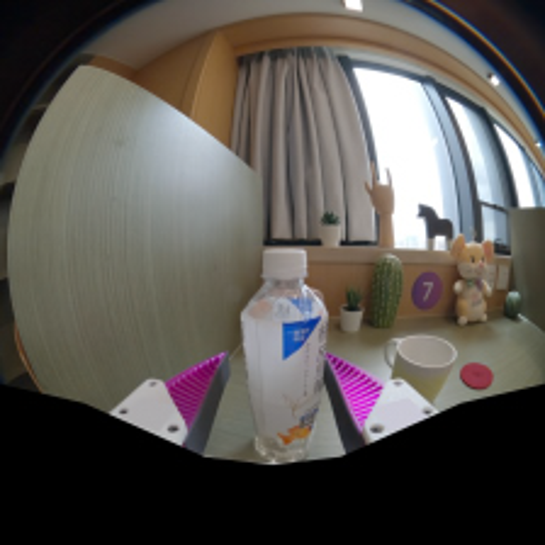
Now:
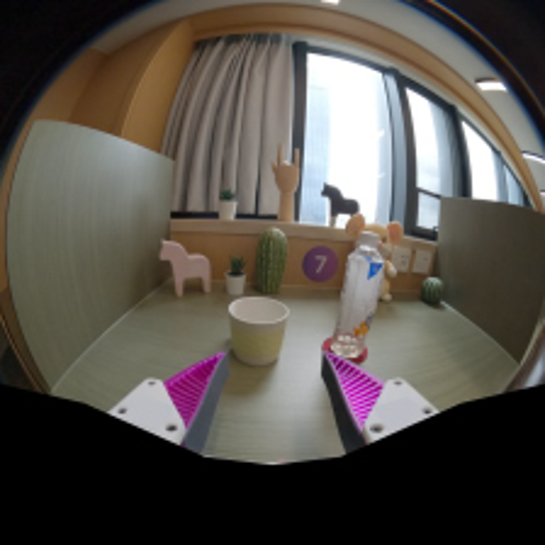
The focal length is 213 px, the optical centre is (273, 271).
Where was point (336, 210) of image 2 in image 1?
[433, 231]
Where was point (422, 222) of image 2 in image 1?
[487, 236]
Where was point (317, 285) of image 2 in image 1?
[424, 314]
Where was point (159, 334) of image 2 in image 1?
hidden
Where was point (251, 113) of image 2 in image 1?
[325, 131]
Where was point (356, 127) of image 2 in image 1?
[418, 143]
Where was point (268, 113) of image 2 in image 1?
[342, 130]
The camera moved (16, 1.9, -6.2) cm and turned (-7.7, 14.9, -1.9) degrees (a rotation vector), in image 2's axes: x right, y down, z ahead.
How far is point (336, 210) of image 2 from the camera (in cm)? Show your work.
Same point in image 1: (433, 231)
Lens distortion: too large to triangulate
Depth by eye: about 69.6 cm
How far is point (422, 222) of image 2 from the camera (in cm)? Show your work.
Same point in image 1: (487, 236)
Lens distortion: too large to triangulate
Depth by eye: about 117.6 cm
